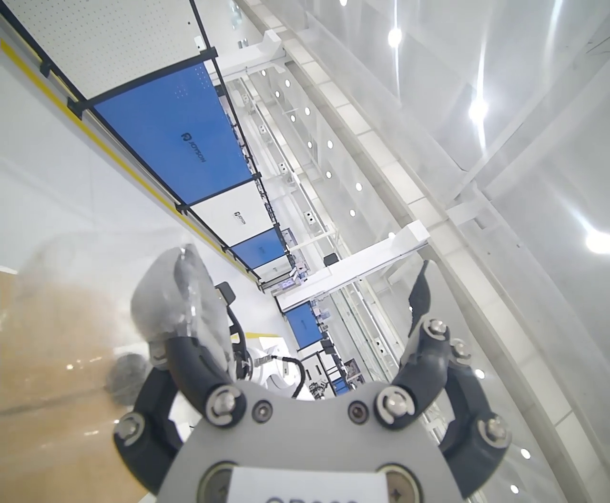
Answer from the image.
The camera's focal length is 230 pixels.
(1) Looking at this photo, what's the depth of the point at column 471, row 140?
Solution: about 4.66 meters
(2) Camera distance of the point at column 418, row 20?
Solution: about 4.30 meters
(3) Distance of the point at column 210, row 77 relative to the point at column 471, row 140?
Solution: about 5.19 meters
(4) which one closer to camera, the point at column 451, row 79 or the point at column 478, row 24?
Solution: the point at column 478, row 24
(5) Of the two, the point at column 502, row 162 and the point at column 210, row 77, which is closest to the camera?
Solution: the point at column 210, row 77
